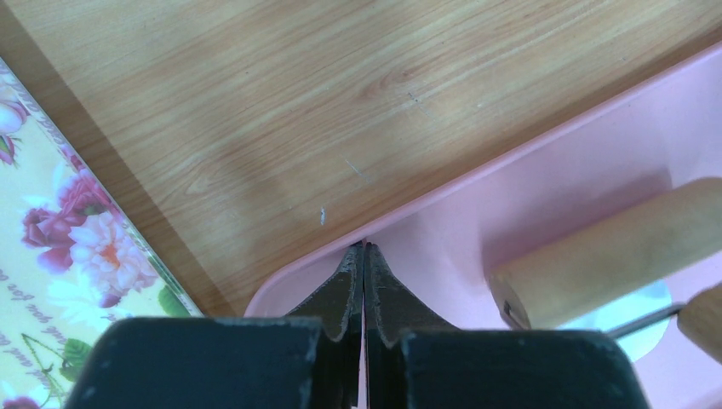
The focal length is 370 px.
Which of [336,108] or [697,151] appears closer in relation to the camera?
[336,108]

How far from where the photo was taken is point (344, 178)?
145 mm

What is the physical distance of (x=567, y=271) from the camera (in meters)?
0.144

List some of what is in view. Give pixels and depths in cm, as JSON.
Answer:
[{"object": "roller", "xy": [614, 256], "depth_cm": 14.4}]

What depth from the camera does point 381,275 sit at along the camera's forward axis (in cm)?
10.7

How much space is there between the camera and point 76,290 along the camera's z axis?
0.137 metres

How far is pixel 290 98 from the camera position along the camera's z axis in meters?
0.133

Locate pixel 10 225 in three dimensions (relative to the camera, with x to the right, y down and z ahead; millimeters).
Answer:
(-124, 6, 126)

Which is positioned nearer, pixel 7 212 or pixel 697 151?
pixel 7 212

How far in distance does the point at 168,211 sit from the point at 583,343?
13.9cm

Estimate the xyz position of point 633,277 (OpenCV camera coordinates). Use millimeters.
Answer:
(105, 27, 144)

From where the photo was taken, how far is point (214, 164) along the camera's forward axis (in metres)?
0.135

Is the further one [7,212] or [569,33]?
[569,33]

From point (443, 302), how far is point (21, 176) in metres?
0.167

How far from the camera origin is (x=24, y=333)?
0.450 feet

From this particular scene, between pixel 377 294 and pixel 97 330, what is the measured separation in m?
0.121

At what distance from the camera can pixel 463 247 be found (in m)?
0.162

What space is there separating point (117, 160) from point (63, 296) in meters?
0.057
